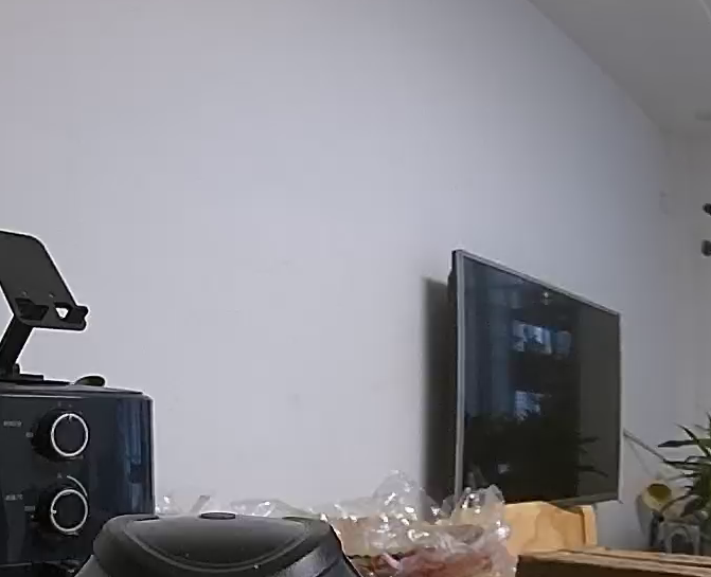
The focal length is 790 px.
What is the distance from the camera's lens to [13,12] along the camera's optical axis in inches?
40.94

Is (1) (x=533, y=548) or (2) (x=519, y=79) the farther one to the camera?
(2) (x=519, y=79)

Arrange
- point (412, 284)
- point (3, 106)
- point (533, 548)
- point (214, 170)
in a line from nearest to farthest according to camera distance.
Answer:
1. point (3, 106)
2. point (533, 548)
3. point (214, 170)
4. point (412, 284)

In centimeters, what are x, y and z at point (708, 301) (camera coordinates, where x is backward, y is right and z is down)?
(-325.5, 156.1, -1.4)

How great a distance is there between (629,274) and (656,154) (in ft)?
2.516

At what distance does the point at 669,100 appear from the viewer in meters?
2.996

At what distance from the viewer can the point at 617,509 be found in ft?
8.211

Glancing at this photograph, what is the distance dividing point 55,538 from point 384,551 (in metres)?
0.297

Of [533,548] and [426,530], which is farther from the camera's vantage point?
[533,548]

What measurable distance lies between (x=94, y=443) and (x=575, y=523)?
863 mm

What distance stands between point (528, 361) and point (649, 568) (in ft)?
4.562

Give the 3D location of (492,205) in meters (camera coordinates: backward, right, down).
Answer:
(-1.987, 0.348, -0.216)

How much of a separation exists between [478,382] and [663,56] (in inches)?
66.60

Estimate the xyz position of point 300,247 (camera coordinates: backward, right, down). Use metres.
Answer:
(-1.437, -0.098, -0.075)

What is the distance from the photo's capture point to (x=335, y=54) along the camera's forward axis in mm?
1589

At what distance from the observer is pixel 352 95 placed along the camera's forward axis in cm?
160.7

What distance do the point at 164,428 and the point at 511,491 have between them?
3.120 ft

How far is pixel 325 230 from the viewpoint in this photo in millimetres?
1495

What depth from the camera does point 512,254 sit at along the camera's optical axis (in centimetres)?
204.4

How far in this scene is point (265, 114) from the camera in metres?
1.410

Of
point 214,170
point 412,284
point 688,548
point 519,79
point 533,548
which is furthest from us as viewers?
point 688,548

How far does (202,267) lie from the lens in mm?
1256

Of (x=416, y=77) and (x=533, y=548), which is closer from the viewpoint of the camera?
(x=533, y=548)
